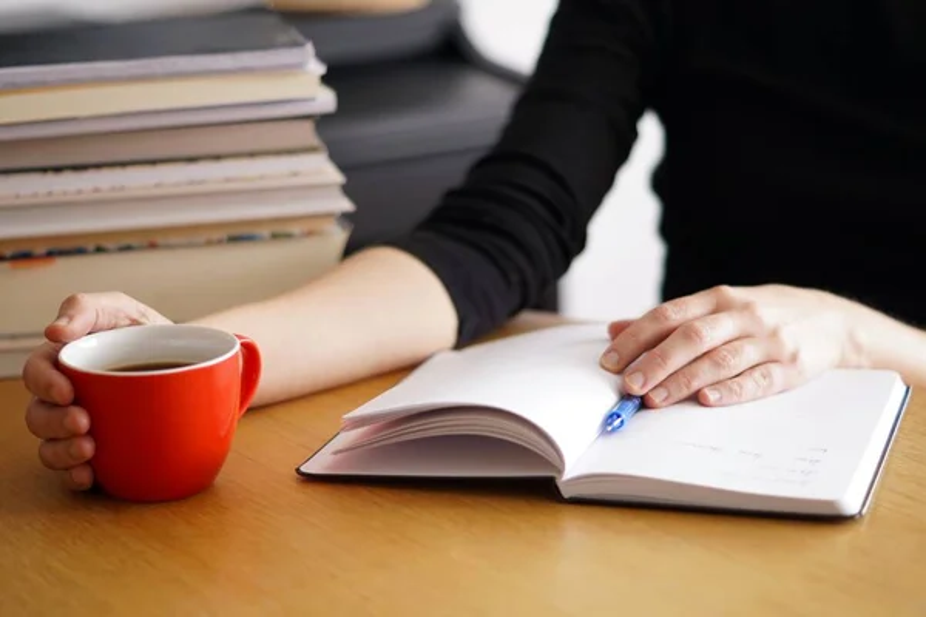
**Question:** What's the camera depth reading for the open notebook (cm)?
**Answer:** Roughly 92.6 centimeters from the viewpoint.

